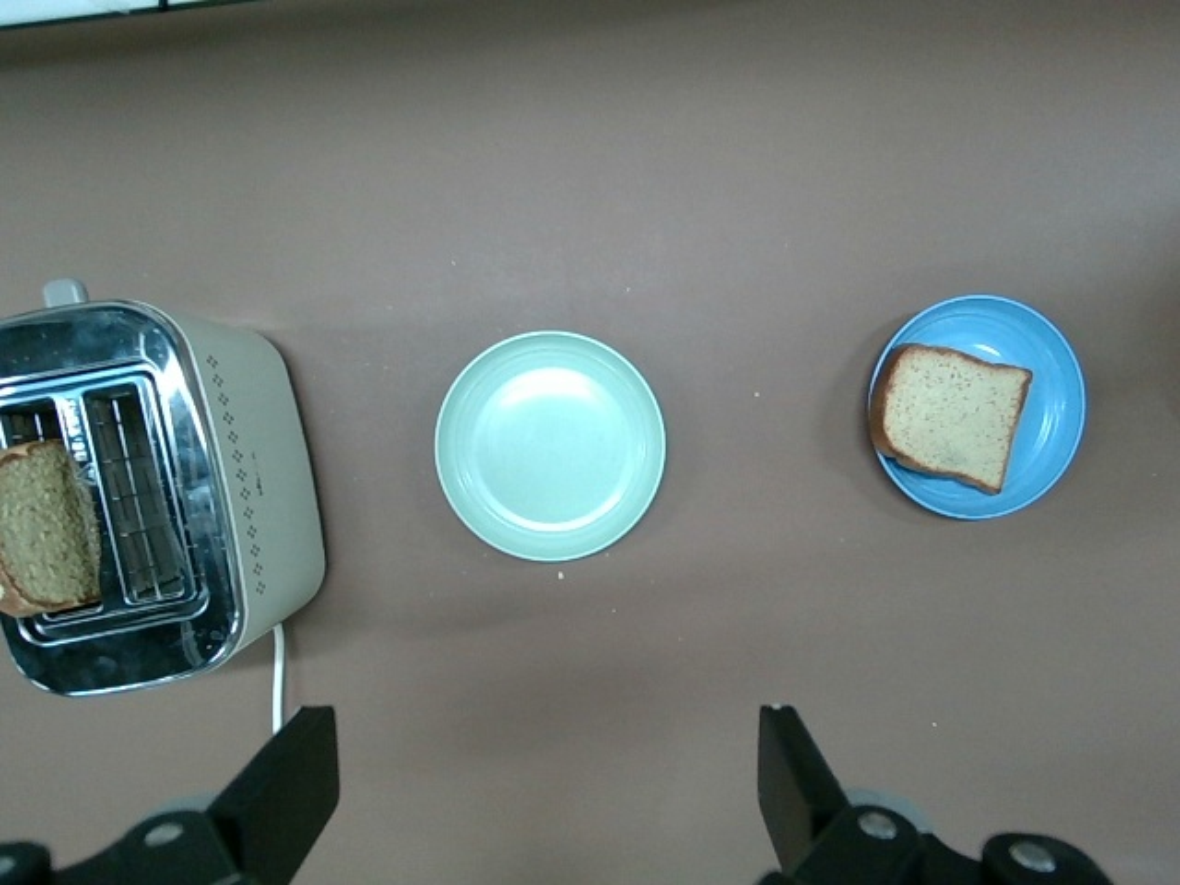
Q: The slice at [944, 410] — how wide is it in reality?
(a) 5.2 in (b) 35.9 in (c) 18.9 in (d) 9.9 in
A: a
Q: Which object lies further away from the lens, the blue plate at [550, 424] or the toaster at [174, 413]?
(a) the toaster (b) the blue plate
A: b
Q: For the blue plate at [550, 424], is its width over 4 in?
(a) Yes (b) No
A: a
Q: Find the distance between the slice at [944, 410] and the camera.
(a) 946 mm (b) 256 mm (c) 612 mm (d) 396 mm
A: c
